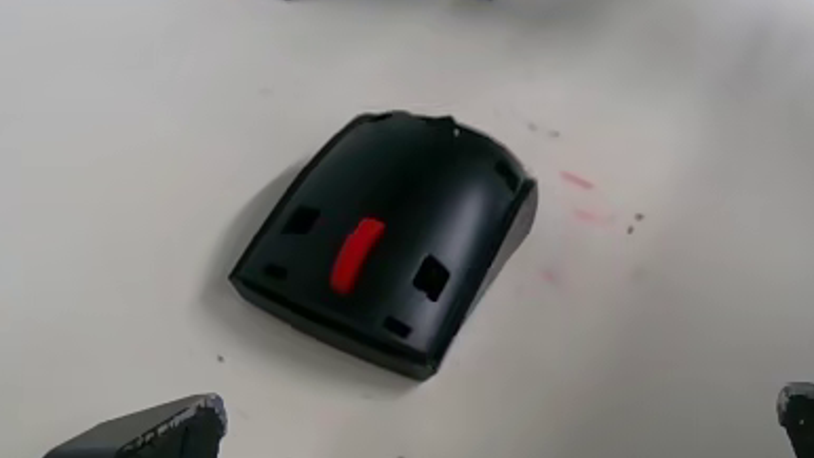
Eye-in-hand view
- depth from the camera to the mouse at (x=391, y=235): 20.2 centimetres
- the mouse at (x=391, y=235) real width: 5.8 centimetres
